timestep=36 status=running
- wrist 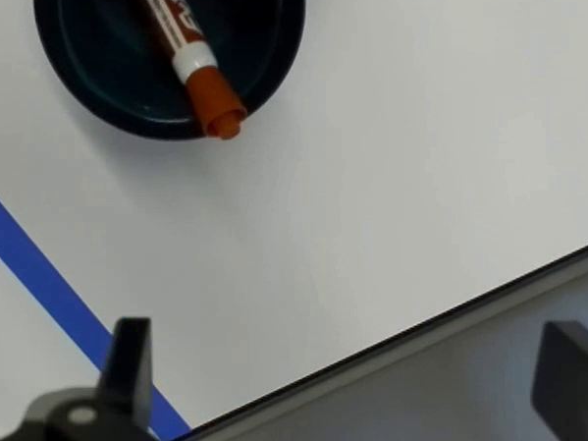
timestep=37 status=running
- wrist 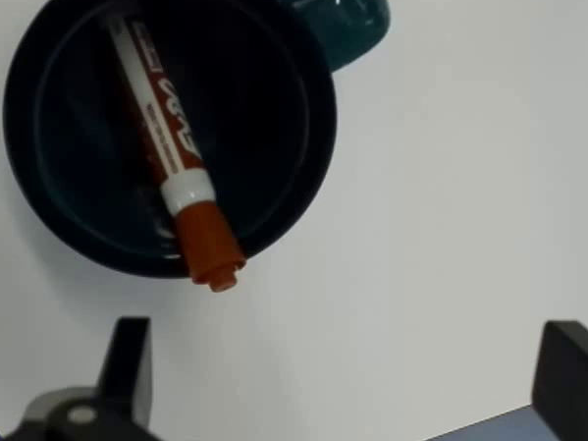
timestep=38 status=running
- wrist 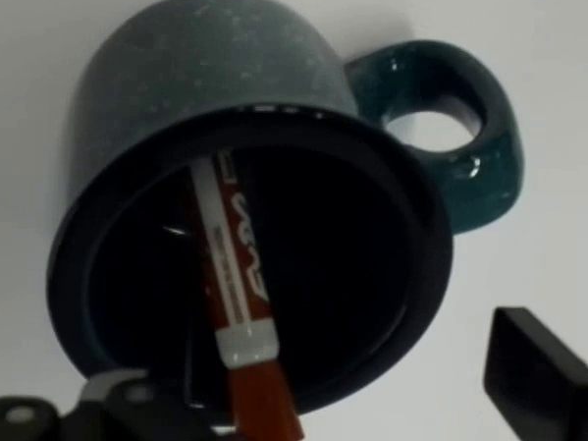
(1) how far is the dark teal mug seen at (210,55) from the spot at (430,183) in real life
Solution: 0.061 m
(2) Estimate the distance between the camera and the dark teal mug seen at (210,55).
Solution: 0.179 m
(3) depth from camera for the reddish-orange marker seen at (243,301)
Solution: 0.193 m
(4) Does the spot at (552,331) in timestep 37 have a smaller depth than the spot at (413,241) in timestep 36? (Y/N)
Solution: Y
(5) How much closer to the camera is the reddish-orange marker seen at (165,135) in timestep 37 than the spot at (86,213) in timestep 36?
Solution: 0.169 m
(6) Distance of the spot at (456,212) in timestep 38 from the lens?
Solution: 0.188 m
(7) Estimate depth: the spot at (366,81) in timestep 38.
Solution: 0.230 m
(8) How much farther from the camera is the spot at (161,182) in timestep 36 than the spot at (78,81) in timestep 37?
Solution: 0.143 m
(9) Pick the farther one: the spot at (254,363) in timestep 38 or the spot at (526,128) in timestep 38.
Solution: The spot at (526,128) in timestep 38
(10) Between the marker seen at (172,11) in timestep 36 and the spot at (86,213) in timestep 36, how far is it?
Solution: 0.155 m
